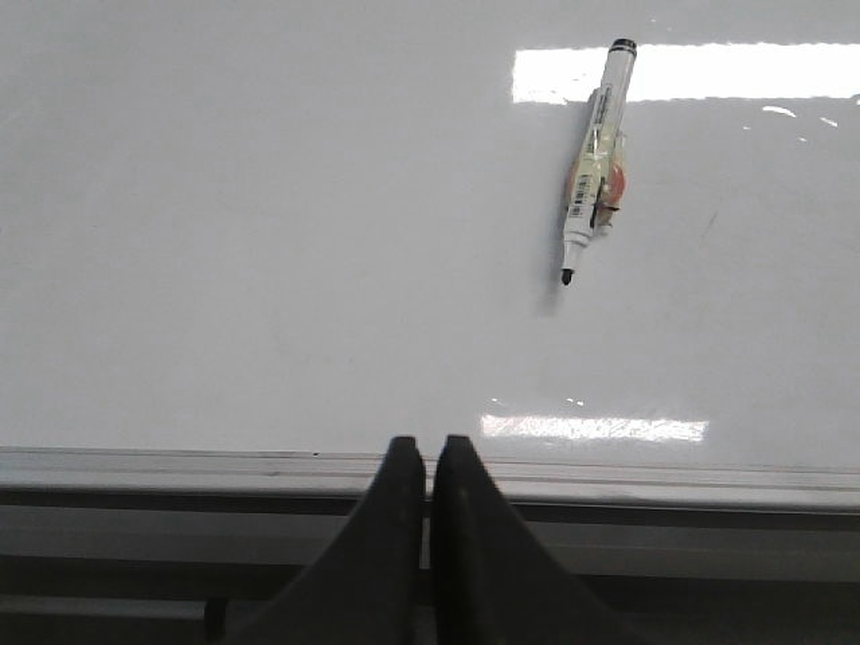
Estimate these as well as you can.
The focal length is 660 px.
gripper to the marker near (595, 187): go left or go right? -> right
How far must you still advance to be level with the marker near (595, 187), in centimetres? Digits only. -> 23.5
